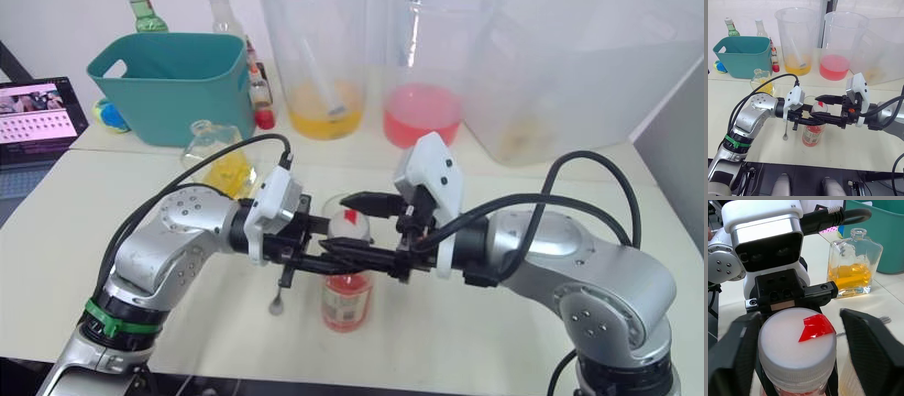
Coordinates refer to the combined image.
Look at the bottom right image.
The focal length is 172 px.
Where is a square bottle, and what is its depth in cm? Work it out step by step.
Pixel: (854, 263)
Edges: (852, 295), (857, 228)
Span in pixels = √((857 − 852)² + (295 − 228)²) = 67 px
Real span ≈ 14.7 cm
Distance from the camera = focal length × real span ÷ span in pixels = 172 × 14.7 ÷ 67 = 37.7 cm
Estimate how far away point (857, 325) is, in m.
0.081
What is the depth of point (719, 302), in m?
0.410
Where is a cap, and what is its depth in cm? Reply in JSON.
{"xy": [797, 342], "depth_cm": 8.7}
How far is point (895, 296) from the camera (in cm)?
39.9
